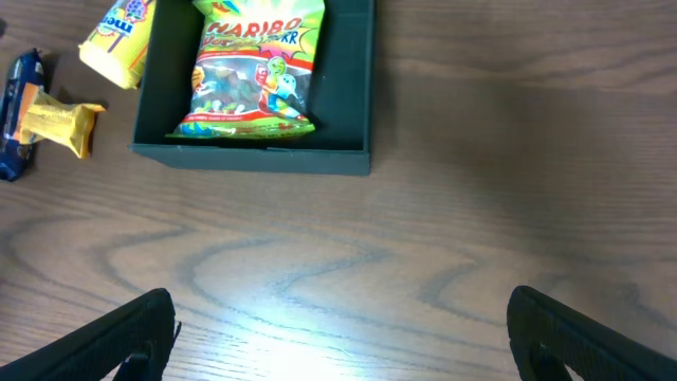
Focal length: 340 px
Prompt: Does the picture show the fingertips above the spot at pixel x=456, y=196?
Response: No.

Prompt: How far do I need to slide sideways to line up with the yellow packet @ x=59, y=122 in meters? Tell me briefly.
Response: Maybe 0.283 meters left.

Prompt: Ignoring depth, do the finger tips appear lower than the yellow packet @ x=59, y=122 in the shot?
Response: Yes.

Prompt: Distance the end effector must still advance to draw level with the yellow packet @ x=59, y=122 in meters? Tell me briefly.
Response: Around 0.269 meters forward.

